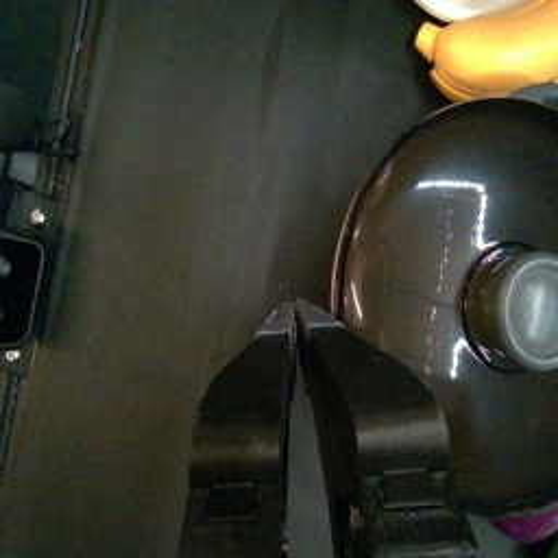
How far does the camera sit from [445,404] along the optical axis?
0.144m

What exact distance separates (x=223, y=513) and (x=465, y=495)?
0.117 meters

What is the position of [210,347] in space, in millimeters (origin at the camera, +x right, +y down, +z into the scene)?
(-40, 30, 197)

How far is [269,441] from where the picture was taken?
2.77 inches

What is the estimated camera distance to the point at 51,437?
0.196 m

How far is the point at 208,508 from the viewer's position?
68 mm

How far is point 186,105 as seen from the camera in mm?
201

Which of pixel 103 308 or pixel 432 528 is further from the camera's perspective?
pixel 103 308

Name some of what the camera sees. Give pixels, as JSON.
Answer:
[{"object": "dark glossy lid", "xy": [467, 273]}]

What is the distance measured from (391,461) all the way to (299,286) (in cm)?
13.0

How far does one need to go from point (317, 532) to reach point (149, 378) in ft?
0.380

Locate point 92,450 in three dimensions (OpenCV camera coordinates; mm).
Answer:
(-108, 75, 195)

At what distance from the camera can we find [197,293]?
199 millimetres

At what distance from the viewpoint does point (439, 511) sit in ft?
0.217

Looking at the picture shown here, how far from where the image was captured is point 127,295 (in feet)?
0.654

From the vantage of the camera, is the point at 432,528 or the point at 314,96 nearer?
the point at 432,528

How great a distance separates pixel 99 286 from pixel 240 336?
86 millimetres

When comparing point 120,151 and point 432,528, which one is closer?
point 432,528
